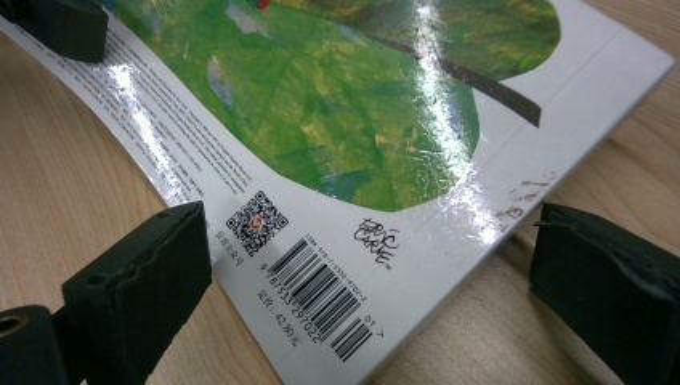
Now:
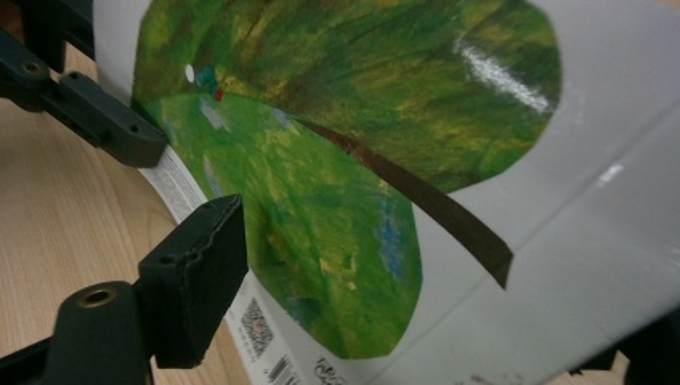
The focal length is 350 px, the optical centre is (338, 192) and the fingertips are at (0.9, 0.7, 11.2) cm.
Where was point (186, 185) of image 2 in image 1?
[160, 87]
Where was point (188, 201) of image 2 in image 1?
[155, 105]
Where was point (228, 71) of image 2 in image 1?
out of view
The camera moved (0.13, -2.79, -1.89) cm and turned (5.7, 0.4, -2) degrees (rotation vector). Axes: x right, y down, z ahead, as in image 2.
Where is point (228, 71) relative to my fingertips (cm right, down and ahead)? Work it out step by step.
Same point in image 1: out of view, so can't triangulate
Depth by eye ≈ 10.2 cm
Right of the camera = (x - centre x) * depth / focal length = (228 - 338) * 10.2 / 350 = -3.2 cm
Down from the camera = (y - centre y) * depth / focal length = (71 - 192) * 10.2 / 350 = -3.5 cm
Offset = (right, down, depth) - fingertips = (-3.2, -3.5, 10.2) - (0.9, 0.7, 11.2) = (-4.1, -4.2, -1.0) cm
Would the fingertips close on that exact spot? no
